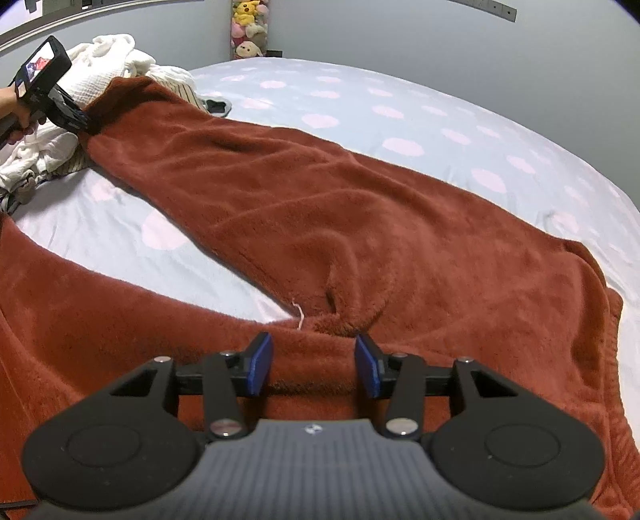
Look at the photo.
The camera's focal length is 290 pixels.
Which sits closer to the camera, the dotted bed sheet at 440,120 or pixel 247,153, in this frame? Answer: Pixel 247,153 is the nearer one.
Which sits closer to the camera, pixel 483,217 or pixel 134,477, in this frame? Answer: Pixel 134,477 is the nearer one.
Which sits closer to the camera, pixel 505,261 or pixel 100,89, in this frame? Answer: Pixel 505,261 is the nearer one.
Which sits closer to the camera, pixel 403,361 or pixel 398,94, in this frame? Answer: Pixel 403,361 is the nearer one.
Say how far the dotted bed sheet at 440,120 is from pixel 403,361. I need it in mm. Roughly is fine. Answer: Somewhere around 645 millimeters.
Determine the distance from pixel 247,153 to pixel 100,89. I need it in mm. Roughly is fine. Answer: Roughly 316 millimeters in a straight line.
